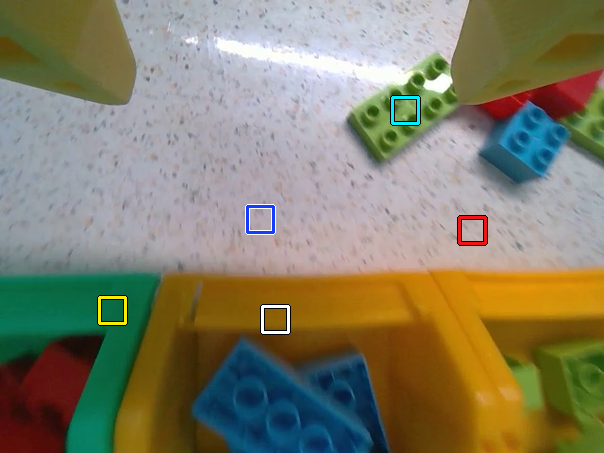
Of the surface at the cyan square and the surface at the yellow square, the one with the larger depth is the surface at the cyan square.
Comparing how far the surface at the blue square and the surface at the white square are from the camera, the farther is the surface at the blue square.
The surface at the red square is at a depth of 21.0 centimeters.
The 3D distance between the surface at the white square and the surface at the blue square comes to 6.3 centimeters.
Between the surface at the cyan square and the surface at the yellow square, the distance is 16.9 centimeters.
